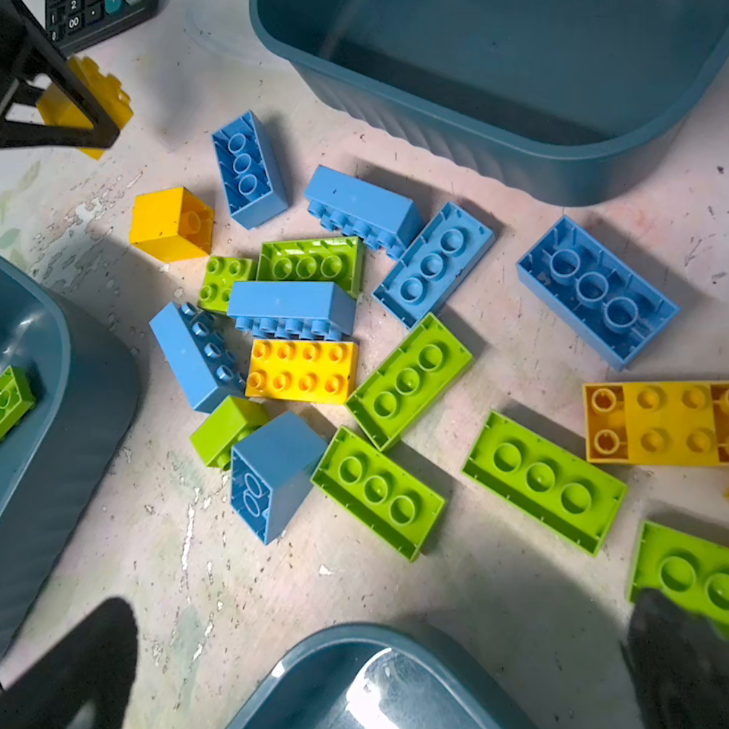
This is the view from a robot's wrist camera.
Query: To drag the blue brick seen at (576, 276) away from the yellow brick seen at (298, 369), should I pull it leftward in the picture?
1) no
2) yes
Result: 1
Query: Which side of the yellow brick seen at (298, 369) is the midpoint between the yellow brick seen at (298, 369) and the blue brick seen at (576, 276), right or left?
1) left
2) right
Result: 2
